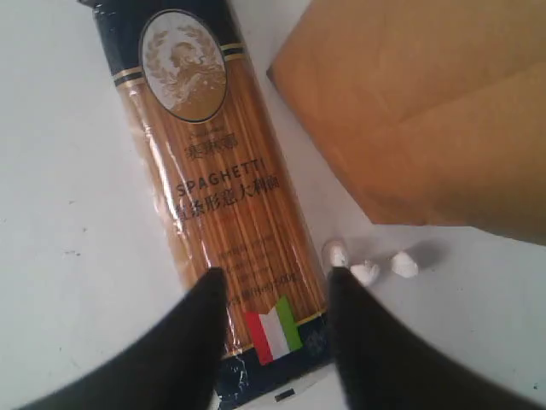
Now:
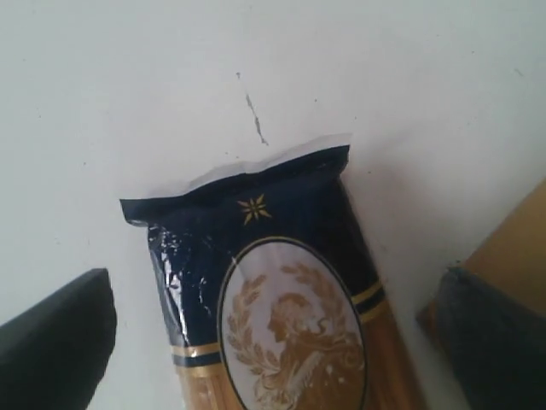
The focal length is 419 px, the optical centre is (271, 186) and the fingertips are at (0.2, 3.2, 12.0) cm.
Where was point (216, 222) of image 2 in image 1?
out of view
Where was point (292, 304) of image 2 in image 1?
[184, 48]
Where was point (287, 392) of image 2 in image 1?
[181, 92]
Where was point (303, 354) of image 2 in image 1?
[190, 74]
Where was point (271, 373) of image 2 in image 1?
[172, 83]
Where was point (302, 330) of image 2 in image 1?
[190, 62]
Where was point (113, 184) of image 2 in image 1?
out of view
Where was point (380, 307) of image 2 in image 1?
[238, 55]
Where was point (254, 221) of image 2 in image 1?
[161, 0]
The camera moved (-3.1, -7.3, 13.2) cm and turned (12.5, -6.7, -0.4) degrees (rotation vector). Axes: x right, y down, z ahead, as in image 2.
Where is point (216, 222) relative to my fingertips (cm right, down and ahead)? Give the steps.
Same point in image 1: out of view, so can't triangulate
Depth ≈ 17.0 cm
Right of the camera = (x − centre x) × depth ÷ focal length = (216 − 271) × 17.0 ÷ 419 = -2.2 cm
Down from the camera = (y − centre y) × depth ÷ focal length = (222 − 186) × 17.0 ÷ 419 = 1.5 cm
Offset = (right, down, depth) − fingertips = (-2.2, 1.5, 17.0) − (0.2, 3.2, 12.0) = (-2.4, -1.7, 5.0) cm
Is that point where the fingertips would close? no
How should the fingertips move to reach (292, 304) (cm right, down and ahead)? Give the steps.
Same point in image 1: (184, 48)
Lens distortion: small
Corrected for the turn = (184, 48) rotated by (-12.5, 6.7, 0.4) degrees = (238, 145)
Disparity in y = 145 − 304 = -159 px
Pixels from centre = 145 − 186 = -41 px
Depth = (focal length × move down − pixels from centre × move ahead) ÷ disparity = (419 × (-7.3) − (-41) × 13.2) ÷ (-159) = (-3058.7 − (-541.2)) ÷ (-159) = -2517.5 ÷ (-159) = 15.8 cm
Right of the camera = (x − centre x) × depth ÷ focal length = (292 − 271) × 15.8 ÷ 419 = 0.8 cm
Down from the camera = (y − centre y) × depth ÷ focal length = (304 − 186) × 15.8 ÷ 419 = 4.4 cm
Offset = (right, down, depth) − fingertips = (0.8, 4.4, 15.8) − (0.2, 3.2, 12.0) = (0.6, 1.2, 3.8) cm
Is that point where the fingertips would close? no
